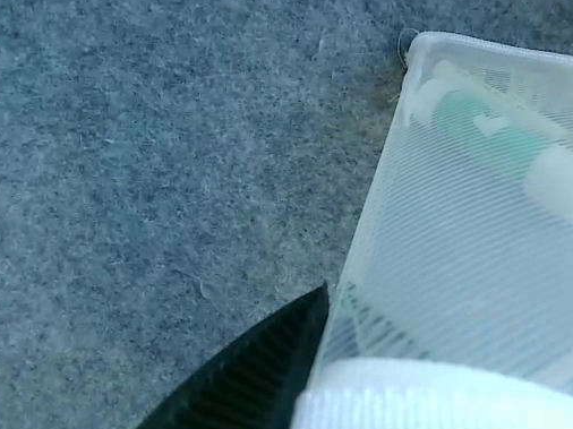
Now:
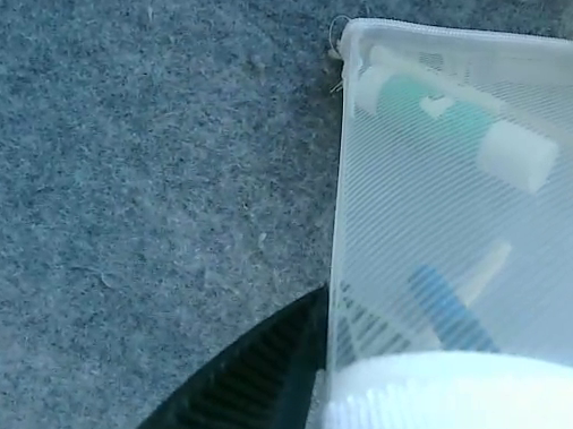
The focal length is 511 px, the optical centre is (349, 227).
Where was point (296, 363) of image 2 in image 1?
on the gripper
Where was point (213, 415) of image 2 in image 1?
on the gripper
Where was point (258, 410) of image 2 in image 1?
on the gripper
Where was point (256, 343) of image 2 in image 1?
on the gripper
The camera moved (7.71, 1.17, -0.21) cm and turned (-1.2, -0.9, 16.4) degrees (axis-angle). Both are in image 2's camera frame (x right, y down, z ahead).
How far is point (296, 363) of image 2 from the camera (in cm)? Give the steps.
Same point in image 1: it moves with the camera, so can't triangulate
Estimated depth ≈ 10.7 cm
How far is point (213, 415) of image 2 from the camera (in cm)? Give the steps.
Same point in image 1: it moves with the camera, so can't triangulate
Estimated depth ≈ 8.8 cm
